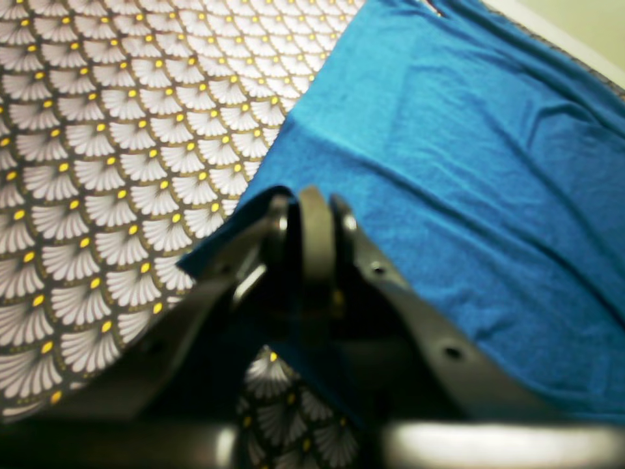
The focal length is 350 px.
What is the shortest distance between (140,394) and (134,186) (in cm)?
22.2

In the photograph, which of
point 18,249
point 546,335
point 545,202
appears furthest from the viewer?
point 545,202

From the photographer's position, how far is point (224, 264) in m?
0.087

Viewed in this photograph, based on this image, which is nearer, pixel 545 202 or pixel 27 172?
pixel 27 172

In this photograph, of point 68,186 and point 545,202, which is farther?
point 545,202

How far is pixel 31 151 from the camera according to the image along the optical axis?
22.6 cm

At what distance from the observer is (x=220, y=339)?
0.247 ft

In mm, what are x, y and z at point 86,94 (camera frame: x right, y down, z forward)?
(-169, -104, 258)

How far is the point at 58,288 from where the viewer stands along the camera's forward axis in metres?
0.201

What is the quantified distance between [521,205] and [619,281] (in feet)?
0.430

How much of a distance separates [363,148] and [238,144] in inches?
4.44

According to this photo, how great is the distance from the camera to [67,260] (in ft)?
0.685

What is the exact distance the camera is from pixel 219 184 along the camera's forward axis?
10.47 inches

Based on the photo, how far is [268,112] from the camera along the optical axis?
30.9 cm

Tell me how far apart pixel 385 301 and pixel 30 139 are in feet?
0.877

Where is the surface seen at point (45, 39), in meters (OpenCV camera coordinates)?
(-0.209, -0.153, 0.268)

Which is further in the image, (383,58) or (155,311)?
(383,58)

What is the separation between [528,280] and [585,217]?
0.141 m

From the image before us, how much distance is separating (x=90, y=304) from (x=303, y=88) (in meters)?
0.256

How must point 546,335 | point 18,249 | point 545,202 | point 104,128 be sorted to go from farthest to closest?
point 545,202
point 546,335
point 104,128
point 18,249

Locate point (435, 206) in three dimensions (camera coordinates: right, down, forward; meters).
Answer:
(0.111, -0.025, 0.325)

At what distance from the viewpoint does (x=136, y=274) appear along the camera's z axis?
0.719 ft

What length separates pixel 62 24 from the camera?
0.917ft
